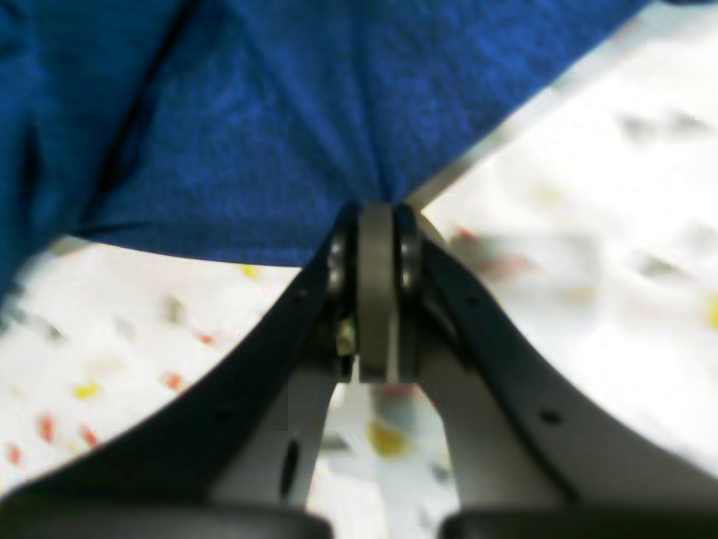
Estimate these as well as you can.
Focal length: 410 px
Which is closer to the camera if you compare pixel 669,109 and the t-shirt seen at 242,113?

Pixel 669,109.

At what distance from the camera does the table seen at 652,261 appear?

4.0 inches.

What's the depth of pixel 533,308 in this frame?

4.4 inches.

